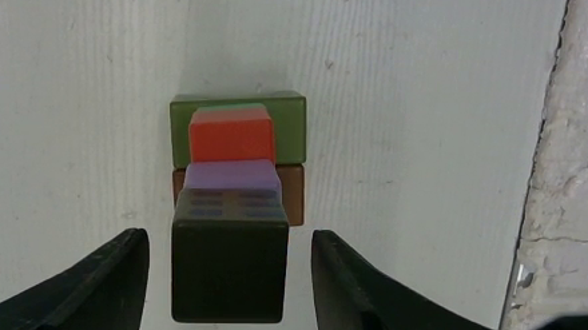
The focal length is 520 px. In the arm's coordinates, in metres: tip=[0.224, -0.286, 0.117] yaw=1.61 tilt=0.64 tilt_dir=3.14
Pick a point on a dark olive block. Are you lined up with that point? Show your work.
Dark olive block: at (229, 271)
Spot straight below the gripper: (224, 267)
Error right in the image ≈ 0.001 m
Error up in the image ≈ 0.002 m
Image right, in the arm's axes = (cos(yaw), sin(yaw)) = (cos(1.61), sin(1.61)) = (-0.039, 0.999)
Image up, in the arm's axes = (-sin(yaw), cos(yaw)) = (-0.999, -0.039)
Move = error right × image right + error up × image up = 0.001 × (-0.039, 0.999) + 0.002 × (-0.999, -0.039) = (-0.002, 0.001) m
New position = tip + move = (0.224, -0.286) + (-0.002, 0.001) = (0.222, -0.285) m
Distance to move = √((-0.002)² + 0.001²) = 0.002 m
Lined up (within 0.02 m)? 0.002 < 0.02, so yes
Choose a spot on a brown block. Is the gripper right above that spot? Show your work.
Brown block: at (291, 194)
Spot straight below the gripper: (224, 267)
Error right in the image ≈ 0.030 m
Error up in the image ≈ 0.001 m
Image right, in the arm's axes = (cos(yaw), sin(yaw)) = (cos(1.61), sin(1.61)) = (-0.039, 0.999)
Image up, in the arm's axes = (-sin(yaw), cos(yaw)) = (-0.999, -0.039)
Move = error right × image right + error up × image up = 0.030 × (-0.039, 0.999) + 0.001 × (-0.999, -0.039) = (-0.002, 0.030) m
New position = tip + move = (0.224, -0.286) + (-0.002, 0.030) = (0.222, -0.256) m
Distance to move = √((-0.002)² + 0.030²) = 0.030 m
Lined up (within 0.02 m)? 0.030 ≥ 0.02, so no
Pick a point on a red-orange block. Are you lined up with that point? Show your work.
Red-orange block: at (230, 136)
Spot straight below the gripper: (224, 267)
Error right in the image ≈ 0.001 m
Error up in the image ≈ 0.032 m
Image right, in the arm's axes = (cos(yaw), sin(yaw)) = (cos(1.61), sin(1.61)) = (-0.039, 0.999)
Image up, in the arm's axes = (-sin(yaw), cos(yaw)) = (-0.999, -0.039)
Move = error right × image right + error up × image up = 0.001 × (-0.039, 0.999) + 0.032 × (-0.999, -0.039) = (-0.032, 0.000) m
New position = tip + move = (0.224, -0.286) + (-0.032, 0.000) = (0.192, -0.286) m
Distance to move = √((-0.032)² + 0.000²) = 0.032 m
Lined up (within 0.02 m)? 0.032 ≥ 0.02, so no
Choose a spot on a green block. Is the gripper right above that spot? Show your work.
Green block: at (238, 107)
Spot straight below the gripper: (224, 267)
Error right in the image ≈ 0.006 m
Error up in the image ≈ 0.041 m
Image right, in the arm's axes = (cos(yaw), sin(yaw)) = (cos(1.61), sin(1.61)) = (-0.039, 0.999)
Image up, in the arm's axes = (-sin(yaw), cos(yaw)) = (-0.999, -0.039)
Move = error right × image right + error up × image up = 0.006 × (-0.039, 0.999) + 0.041 × (-0.999, -0.039) = (-0.041, 0.004) m
New position = tip + move = (0.224, -0.286) + (-0.041, 0.004) = (0.183, -0.282) m
Distance to move = √((-0.041)² + 0.004²) = 0.041 m
Lined up (within 0.02 m)? 0.041 ≥ 0.02, so no
